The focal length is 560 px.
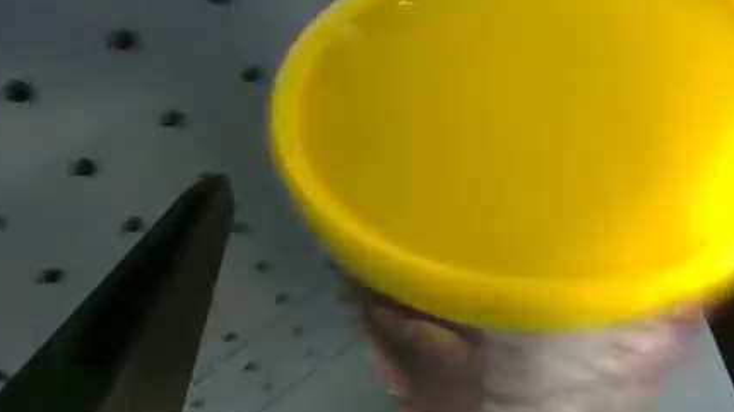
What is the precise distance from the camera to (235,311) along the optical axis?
0.735 ft

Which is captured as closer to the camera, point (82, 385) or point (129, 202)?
point (82, 385)

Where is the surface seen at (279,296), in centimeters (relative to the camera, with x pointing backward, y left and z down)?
(-23.8, 3.6, 3.8)

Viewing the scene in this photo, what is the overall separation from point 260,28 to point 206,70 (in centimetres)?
2.0

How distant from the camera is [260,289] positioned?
8.88 inches

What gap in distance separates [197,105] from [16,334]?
0.089 metres

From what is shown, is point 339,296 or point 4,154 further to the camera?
point 339,296

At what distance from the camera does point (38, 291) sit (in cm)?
17.5

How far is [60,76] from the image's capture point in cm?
15.0

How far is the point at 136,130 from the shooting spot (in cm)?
16.7

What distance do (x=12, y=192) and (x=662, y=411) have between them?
0.825 ft

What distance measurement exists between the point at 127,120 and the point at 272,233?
6.8 centimetres

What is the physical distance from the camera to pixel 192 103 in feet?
0.564

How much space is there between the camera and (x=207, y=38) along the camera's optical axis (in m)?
0.164

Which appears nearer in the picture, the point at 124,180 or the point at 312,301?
the point at 124,180

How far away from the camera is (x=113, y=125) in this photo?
16.3cm

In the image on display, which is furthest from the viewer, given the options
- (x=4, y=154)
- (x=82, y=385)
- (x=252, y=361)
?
(x=252, y=361)

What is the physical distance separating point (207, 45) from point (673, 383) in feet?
0.757

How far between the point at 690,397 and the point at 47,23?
10.51 inches

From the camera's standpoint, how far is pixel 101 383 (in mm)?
77

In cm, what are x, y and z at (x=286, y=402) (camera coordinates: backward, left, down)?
(-26.9, 3.8, 9.4)

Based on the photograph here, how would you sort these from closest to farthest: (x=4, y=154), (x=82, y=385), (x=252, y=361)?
1. (x=82, y=385)
2. (x=4, y=154)
3. (x=252, y=361)

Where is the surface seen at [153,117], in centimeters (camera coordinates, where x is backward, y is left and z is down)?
(-16.8, 6.1, -2.5)
